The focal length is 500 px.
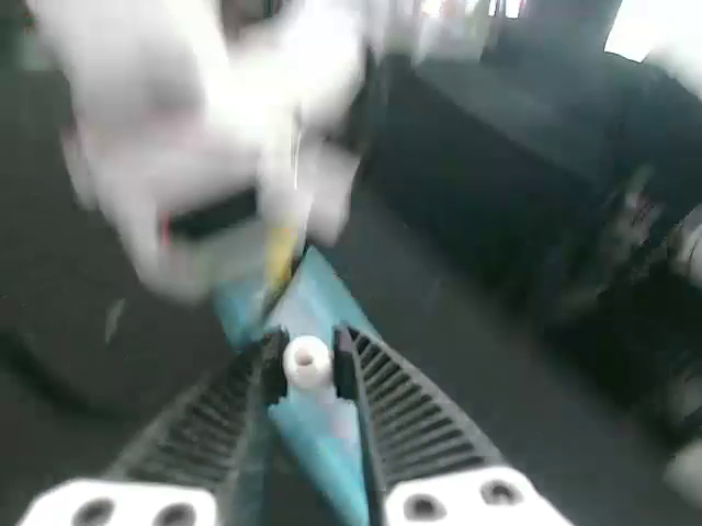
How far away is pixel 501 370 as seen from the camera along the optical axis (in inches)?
17.23

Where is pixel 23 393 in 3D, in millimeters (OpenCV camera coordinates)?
(-160, 68, 249)

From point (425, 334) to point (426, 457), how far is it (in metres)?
0.350

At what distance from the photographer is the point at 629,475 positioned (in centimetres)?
40.3

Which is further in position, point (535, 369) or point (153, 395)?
point (535, 369)

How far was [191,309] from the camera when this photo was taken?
336mm

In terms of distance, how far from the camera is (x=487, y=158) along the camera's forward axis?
0.744m

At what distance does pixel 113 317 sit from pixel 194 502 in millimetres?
262

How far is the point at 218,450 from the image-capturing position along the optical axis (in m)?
0.085

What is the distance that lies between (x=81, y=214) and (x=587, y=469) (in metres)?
0.427

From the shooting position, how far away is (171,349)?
305 millimetres

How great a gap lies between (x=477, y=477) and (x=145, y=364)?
25.3 cm

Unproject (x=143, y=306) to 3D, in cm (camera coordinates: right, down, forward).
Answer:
(-13.0, 3.1, 32.2)

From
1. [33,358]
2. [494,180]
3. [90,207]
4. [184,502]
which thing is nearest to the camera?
[184,502]

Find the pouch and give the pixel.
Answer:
(318, 301)

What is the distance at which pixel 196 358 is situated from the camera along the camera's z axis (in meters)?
0.307

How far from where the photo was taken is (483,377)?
1.375ft

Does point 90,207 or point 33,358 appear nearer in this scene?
point 33,358
